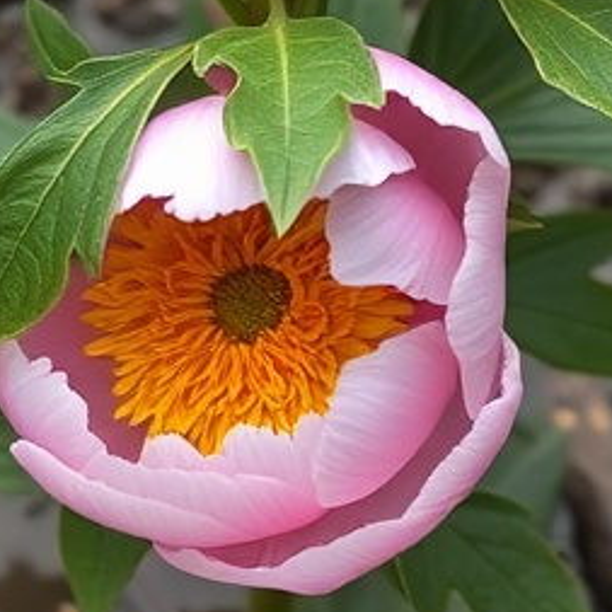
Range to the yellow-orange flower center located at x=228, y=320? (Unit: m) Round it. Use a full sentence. In camera coordinates, the yellow-orange flower center located at x=228, y=320 has a depth of 0.51 meters.
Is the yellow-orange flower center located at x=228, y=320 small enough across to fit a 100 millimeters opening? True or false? True
